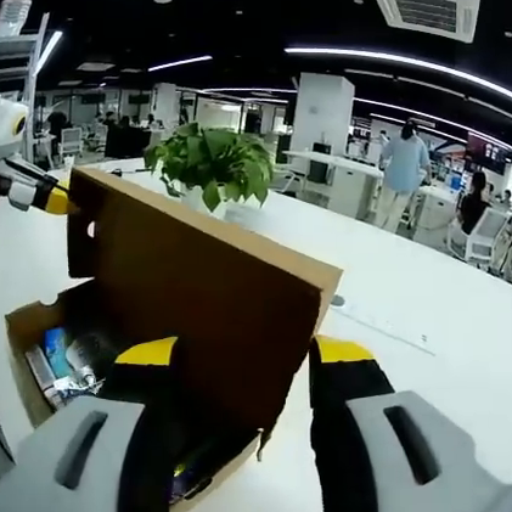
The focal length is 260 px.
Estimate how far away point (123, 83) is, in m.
5.35
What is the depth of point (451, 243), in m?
1.89
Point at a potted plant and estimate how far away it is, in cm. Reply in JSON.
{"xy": [219, 166], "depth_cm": 63.7}
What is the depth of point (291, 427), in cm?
23.6
